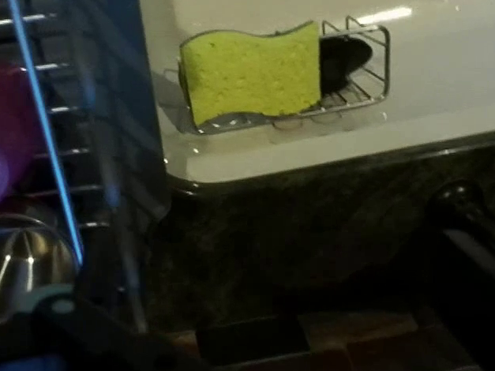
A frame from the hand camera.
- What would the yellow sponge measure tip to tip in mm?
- 117 mm
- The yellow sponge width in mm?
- 68 mm
